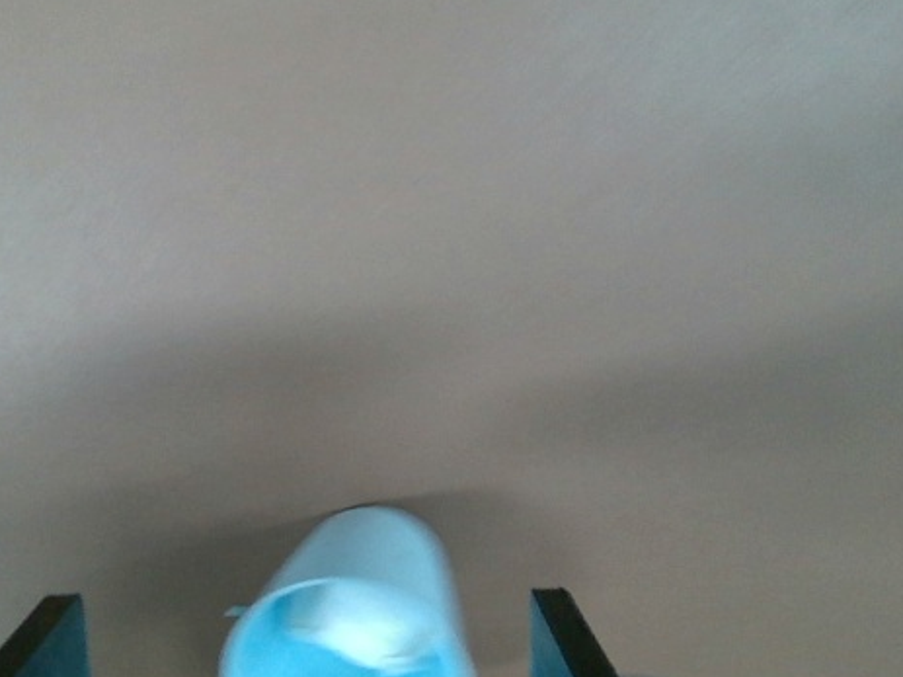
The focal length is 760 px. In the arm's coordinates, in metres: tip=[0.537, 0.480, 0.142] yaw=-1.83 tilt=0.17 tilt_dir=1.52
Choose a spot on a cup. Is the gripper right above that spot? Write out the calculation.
Cup: pixel (346, 672)
Spot straight below the gripper: (389, 423)
Gap right in the image: about -0.010 m
Gap up in the image: about -0.078 m
Image right, in the arm's axes = (cos(yaw), sin(yaw)) = (cos(-1.83), sin(-1.83)) = (-0.256, -0.967)
Image up, in the arm's axes = (-sin(yaw), cos(yaw)) = (0.967, -0.256)
Move = gap right * image right + gap up * image up = -0.010 * (-0.256, -0.967) + (-0.078) * (0.967, -0.256) = (-0.073, 0.030) m
Target = tip + move = (0.537, 0.480) + (-0.073, 0.030) = (0.464, 0.510) m
Length of the move = sqrt((-0.073)^2 + 0.030^2) = 0.079 m
Lined up (within 0.02 m)? 0.079 >= 0.02, so no
